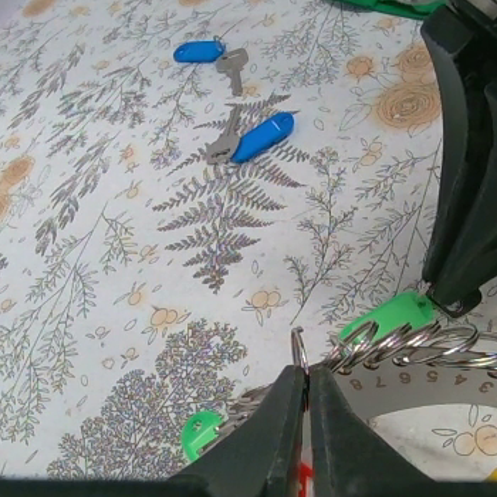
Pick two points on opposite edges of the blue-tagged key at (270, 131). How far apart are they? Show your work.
True span ≈ 4.6 cm
Edge pixels: (231, 156), (293, 118)
Span in pixels = √((293 - 231)² + (156 - 118)²) = 73 px
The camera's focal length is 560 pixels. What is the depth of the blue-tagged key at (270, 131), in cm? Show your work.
Depth = focal length · true span / span in pixels = 560 · 4.6 / 73 = 35.3 cm
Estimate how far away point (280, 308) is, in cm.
28.6
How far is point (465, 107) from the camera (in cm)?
18.2
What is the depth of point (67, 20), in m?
0.53
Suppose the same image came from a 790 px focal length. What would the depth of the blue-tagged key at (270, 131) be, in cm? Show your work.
Depth = focal length · true span / span in pixels = 790 · 4.6 / 73 = 49.8 cm
